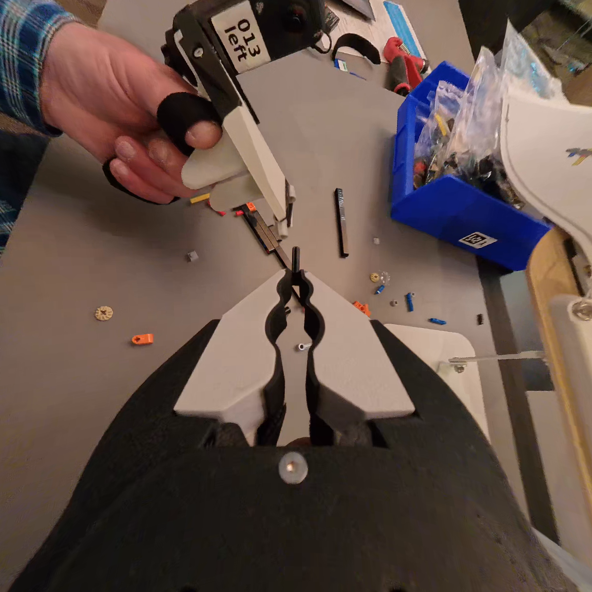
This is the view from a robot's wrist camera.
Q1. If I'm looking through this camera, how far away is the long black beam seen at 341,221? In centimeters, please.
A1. 32.9

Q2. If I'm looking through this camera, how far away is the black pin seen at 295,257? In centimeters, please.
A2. 15.1

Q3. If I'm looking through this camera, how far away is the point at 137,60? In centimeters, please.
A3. 15.0

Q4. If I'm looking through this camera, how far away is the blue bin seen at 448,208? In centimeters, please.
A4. 32.0

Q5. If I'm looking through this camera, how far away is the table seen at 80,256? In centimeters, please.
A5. 22.8

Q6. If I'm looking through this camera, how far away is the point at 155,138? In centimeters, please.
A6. 18.4

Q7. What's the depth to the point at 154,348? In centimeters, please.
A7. 22.7

